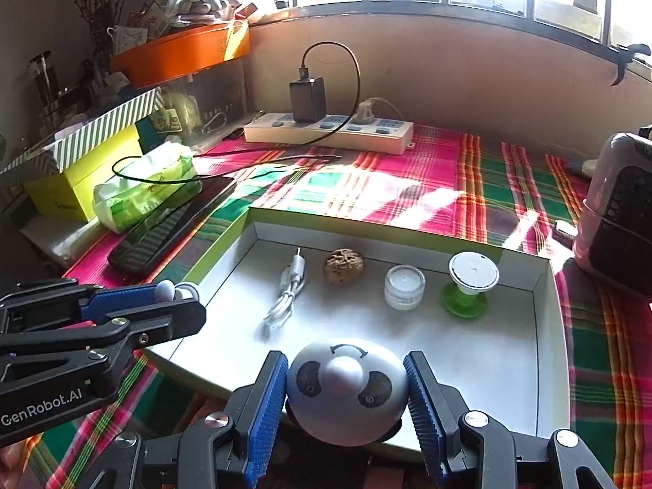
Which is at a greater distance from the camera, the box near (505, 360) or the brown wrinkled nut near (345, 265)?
the brown wrinkled nut

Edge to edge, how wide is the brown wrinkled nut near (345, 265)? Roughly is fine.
3cm

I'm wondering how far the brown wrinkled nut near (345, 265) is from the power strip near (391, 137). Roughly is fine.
24cm

